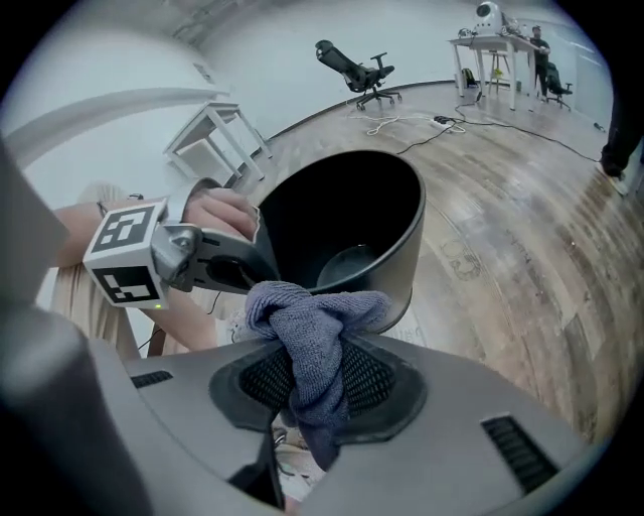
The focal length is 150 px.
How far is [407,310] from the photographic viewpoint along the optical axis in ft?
0.898

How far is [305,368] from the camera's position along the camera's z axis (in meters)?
0.075

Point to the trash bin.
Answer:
(348, 212)

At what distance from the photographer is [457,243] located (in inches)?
11.41

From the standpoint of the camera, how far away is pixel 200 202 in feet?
0.403

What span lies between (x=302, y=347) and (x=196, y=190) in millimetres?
173

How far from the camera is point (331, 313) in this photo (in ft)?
0.293

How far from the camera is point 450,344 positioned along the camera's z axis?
0.670ft

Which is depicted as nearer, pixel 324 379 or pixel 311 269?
pixel 324 379

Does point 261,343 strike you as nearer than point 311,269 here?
Yes

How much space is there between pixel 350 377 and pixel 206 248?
0.156 meters

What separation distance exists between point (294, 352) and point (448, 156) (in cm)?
82.1

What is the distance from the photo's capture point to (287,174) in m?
1.023

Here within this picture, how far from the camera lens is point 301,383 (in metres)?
0.077

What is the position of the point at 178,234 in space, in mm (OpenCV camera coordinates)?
(-113, -17, 97)

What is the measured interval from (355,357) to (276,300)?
57 mm

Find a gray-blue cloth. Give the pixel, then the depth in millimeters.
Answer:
[313, 328], 81 millimeters

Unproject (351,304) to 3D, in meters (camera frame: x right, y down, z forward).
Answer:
(0.021, 0.031, 0.093)

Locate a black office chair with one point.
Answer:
(358, 70)

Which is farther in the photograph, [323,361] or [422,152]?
[422,152]
